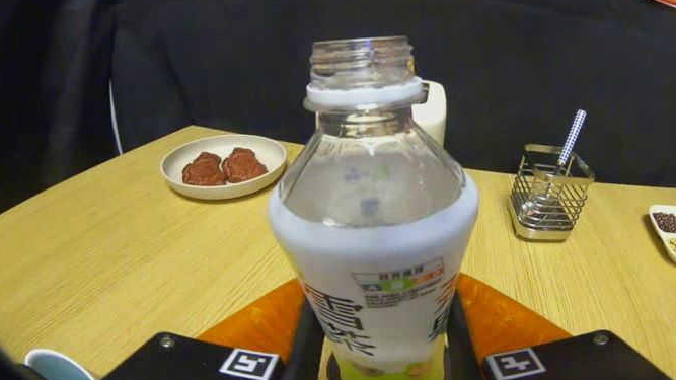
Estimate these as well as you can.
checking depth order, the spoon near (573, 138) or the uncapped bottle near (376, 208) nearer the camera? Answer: the uncapped bottle
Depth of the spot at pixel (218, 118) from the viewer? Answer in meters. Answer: 0.688m
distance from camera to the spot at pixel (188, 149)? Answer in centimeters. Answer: 49.6cm
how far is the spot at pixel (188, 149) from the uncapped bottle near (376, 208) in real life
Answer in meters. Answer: 0.491m
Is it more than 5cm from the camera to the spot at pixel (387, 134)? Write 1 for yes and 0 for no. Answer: 1
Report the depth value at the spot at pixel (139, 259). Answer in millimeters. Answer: 294mm
